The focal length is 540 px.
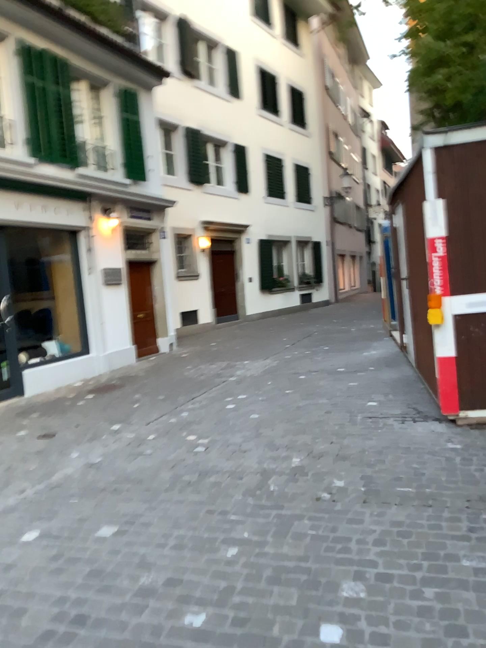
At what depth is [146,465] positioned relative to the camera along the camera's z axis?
14.0ft

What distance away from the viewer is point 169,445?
4719 mm

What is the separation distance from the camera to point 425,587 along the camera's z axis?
2.29 metres

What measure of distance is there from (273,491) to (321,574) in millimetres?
1025

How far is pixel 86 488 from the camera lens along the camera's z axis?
12.8 feet

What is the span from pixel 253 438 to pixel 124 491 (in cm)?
133

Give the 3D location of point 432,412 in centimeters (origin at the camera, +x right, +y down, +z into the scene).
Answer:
(172, 86, 483)

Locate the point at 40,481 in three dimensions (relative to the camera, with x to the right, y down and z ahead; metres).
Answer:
(-1.56, 1.27, 4.17)

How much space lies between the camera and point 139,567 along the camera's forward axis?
108 inches

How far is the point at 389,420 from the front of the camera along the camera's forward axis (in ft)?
15.6

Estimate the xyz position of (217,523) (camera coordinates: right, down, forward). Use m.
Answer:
(-0.14, 1.20, 3.12)

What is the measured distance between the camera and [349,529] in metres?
2.88

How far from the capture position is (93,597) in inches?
98.7

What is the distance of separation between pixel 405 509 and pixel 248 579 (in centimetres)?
105

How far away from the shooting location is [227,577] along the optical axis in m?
2.55
